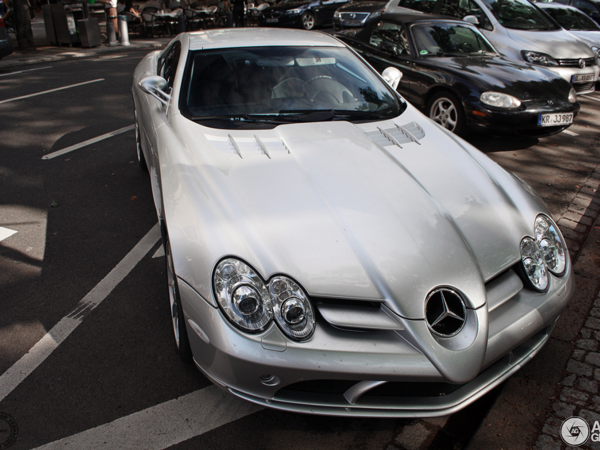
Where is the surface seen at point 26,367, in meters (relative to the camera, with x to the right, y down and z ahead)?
(-1.44, 0.75, 2.59)

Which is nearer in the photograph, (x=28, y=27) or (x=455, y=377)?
(x=455, y=377)

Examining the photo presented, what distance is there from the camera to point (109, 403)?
92.9 inches

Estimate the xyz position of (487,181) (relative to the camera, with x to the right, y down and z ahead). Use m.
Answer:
(1.06, -0.25, 2.73)

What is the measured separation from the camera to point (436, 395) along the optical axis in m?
2.00

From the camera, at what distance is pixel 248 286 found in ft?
6.43

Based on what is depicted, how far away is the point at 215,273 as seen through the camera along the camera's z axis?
201cm

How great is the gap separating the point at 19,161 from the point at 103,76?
16.8 feet

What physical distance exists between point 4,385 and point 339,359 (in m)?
1.77

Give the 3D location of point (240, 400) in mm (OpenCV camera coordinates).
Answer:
(-266, 784, 2178)

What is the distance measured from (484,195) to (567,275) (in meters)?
0.56

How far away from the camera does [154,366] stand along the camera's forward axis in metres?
2.59

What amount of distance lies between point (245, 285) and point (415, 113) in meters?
2.20

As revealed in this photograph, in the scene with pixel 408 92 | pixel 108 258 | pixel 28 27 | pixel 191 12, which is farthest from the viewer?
pixel 191 12

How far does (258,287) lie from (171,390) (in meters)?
0.89

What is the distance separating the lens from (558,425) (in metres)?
2.21

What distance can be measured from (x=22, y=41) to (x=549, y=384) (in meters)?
14.7

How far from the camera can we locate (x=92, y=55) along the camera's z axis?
43.6 feet

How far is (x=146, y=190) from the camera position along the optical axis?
4.73m

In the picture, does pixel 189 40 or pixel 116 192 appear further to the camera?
pixel 116 192

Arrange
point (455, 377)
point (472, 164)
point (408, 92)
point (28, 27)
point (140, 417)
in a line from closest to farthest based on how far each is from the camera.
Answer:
point (455, 377), point (140, 417), point (472, 164), point (408, 92), point (28, 27)

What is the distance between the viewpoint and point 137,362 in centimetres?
262

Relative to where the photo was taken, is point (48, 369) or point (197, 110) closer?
point (48, 369)
